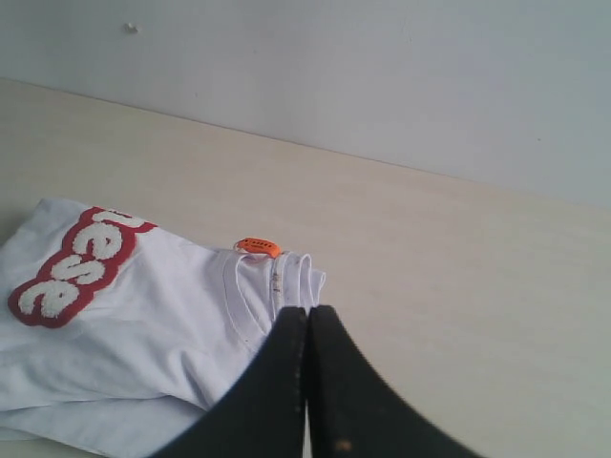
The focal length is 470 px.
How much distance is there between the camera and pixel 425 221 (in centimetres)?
57.0

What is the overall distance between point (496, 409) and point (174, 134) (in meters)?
0.53

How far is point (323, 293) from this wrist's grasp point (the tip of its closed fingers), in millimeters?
363

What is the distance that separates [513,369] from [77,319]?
1.232 feet

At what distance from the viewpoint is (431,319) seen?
46.4 centimetres

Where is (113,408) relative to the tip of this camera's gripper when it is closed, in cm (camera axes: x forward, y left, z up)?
(24.7, 14.9, -11.9)

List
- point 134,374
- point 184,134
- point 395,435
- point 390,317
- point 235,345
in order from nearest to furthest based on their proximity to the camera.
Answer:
1. point 395,435
2. point 134,374
3. point 235,345
4. point 390,317
5. point 184,134

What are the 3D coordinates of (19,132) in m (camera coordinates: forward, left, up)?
(0.670, 0.401, 0.111)

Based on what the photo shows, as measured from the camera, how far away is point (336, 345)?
0.308 ft

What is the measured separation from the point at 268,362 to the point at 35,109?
76.7 cm

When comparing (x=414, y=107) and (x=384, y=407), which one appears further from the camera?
(x=414, y=107)

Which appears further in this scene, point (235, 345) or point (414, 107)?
point (414, 107)

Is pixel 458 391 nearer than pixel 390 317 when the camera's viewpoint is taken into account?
Yes

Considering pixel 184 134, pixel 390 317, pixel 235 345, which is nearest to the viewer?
pixel 235 345

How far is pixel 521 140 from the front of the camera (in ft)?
1.89

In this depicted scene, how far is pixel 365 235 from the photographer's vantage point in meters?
0.55

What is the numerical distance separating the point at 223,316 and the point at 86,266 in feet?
0.43

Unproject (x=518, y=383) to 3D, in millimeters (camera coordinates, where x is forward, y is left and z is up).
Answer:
(418, -189, -152)

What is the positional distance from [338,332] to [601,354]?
1.484ft

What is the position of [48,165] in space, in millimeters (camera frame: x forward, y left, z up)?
(616, 332, 59)

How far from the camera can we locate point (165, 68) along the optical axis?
2.193 feet

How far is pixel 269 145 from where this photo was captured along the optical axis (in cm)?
67.6

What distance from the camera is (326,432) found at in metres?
0.07

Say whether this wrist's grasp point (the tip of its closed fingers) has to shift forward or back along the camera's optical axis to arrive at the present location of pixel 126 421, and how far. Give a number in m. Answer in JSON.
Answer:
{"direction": "forward", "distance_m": 0.241}

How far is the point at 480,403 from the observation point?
1.319 ft

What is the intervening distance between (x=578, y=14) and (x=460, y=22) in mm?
110

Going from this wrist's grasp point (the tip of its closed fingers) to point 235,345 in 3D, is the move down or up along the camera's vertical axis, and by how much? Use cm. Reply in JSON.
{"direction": "down", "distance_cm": 8.2}
